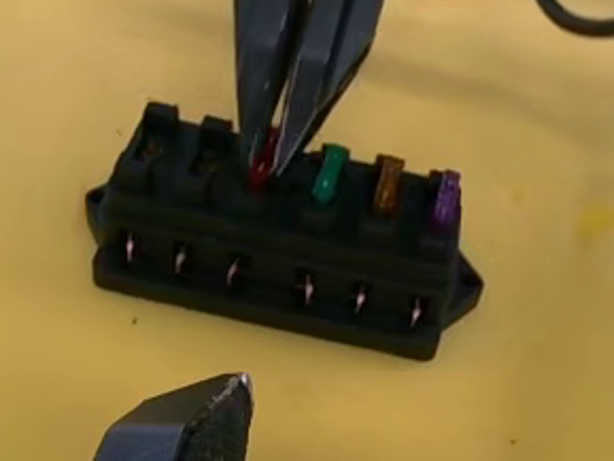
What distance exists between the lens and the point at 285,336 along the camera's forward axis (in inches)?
8.70

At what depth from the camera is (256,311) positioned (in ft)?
0.72

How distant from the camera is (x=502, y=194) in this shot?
27.3 centimetres

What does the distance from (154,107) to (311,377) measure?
0.265 ft

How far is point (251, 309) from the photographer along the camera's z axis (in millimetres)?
219

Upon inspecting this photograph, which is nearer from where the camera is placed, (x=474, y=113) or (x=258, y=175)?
(x=258, y=175)

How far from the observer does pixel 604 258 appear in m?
0.26

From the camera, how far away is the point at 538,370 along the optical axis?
0.22 m

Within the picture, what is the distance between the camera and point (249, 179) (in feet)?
0.71

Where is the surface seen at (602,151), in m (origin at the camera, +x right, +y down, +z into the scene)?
(0.105, -0.028, 0.298)

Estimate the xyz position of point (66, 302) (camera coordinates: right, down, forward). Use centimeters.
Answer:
(-6.2, 1.9, 22.1)

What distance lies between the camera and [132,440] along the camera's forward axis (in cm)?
7.4

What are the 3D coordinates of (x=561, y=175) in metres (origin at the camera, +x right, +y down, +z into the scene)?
(0.086, -0.019, 0.285)

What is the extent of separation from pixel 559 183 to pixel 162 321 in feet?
0.47

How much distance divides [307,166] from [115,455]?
158 millimetres

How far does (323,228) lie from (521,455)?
7.4cm

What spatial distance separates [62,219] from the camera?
241 mm

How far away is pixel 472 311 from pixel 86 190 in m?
0.12

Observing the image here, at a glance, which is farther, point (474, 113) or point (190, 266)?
point (474, 113)

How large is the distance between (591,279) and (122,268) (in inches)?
5.38
